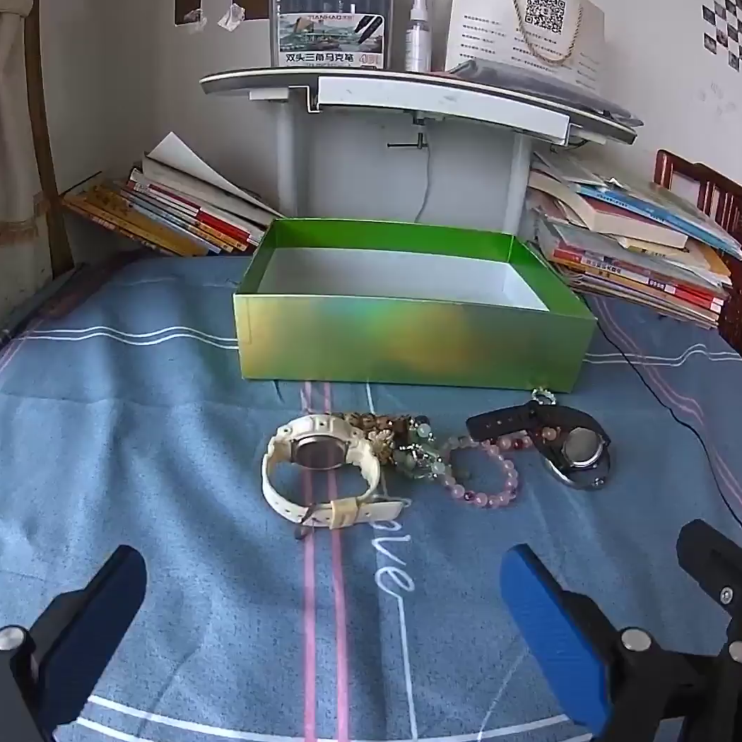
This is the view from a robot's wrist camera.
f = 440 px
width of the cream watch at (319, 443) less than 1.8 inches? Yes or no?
No

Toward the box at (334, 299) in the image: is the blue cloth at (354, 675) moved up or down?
Up

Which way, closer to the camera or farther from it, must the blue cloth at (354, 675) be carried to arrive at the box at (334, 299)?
Farther

